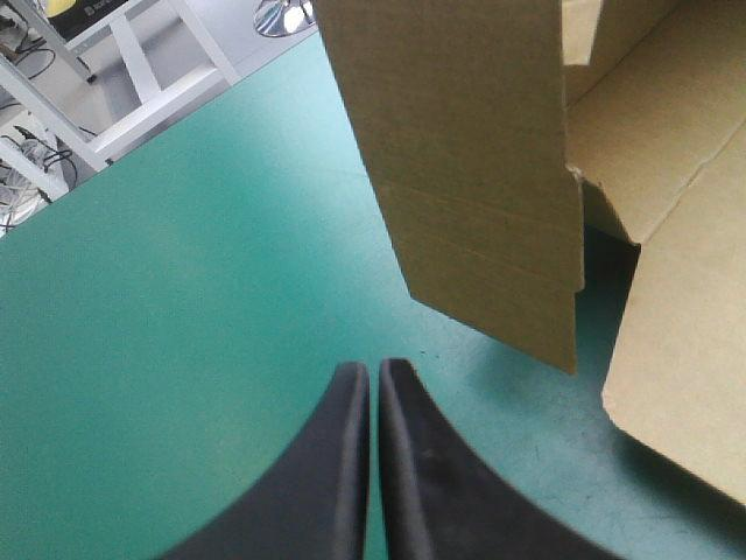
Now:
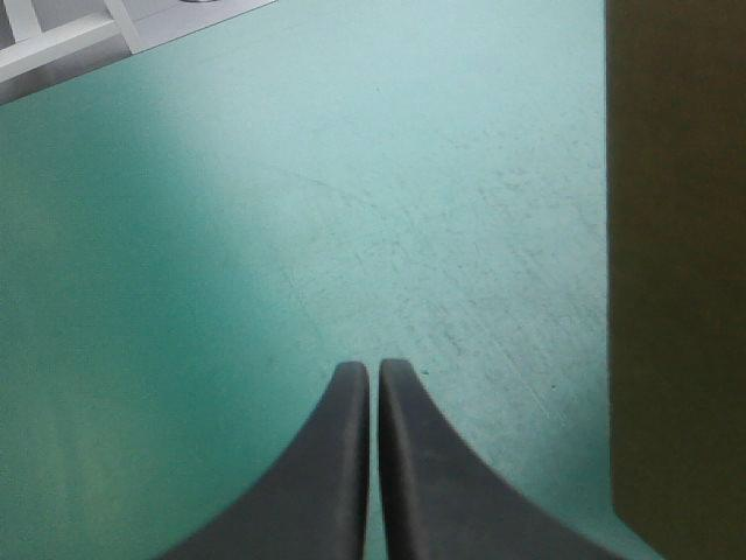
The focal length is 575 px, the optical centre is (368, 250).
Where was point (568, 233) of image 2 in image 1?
hidden
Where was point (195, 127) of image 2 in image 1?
[265, 146]
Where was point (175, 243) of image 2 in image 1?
[253, 242]
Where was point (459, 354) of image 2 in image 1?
hidden
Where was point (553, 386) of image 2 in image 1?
hidden
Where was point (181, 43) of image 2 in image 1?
[252, 78]
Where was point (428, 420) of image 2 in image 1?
on the gripper
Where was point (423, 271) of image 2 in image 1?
hidden
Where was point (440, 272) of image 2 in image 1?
hidden
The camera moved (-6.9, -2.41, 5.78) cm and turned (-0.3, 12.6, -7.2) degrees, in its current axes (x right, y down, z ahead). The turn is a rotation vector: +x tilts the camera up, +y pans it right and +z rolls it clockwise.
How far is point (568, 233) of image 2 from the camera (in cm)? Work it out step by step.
Match in image 1: hidden, so can't triangulate
Depth by eye: about 38.0 cm
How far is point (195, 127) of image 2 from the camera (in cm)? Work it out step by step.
Match in image 1: (265, 146)
Lens distortion: small
Corrected for the turn = (265, 146) rotated by (0.3, -12.6, 7.2) degrees = (142, 115)
Shift in x = 142 - 195 = -53 px
Pixels from centre = 142 - 368 = -226 px
Depth = (focal length * move right - pixels from centre * move ahead) / shift = (575 * (-6.9) - (-226) * 5.78) / (-53) = (-3967.5 - (-1306.28)) / (-53) = -2661.22 / (-53) = 50.2 cm
